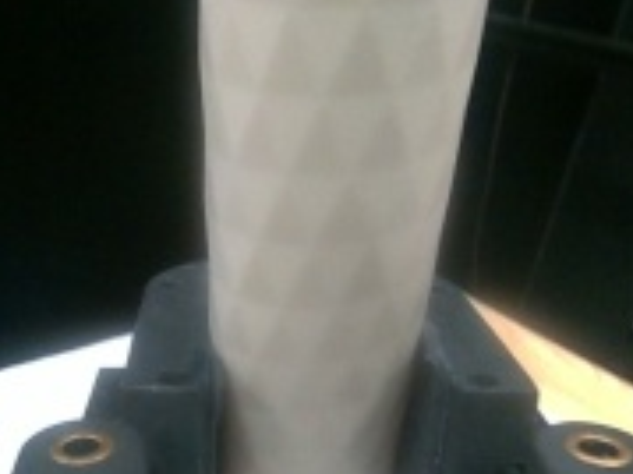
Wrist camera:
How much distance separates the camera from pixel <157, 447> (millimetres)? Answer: 76 millimetres
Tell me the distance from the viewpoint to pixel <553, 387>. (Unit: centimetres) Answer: 47.9 centimetres
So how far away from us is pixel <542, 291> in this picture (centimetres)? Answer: 141.3 centimetres
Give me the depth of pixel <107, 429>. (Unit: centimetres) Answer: 7.2 centimetres
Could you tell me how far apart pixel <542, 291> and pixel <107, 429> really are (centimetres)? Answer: 140.8 centimetres
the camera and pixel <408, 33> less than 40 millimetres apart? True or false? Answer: False
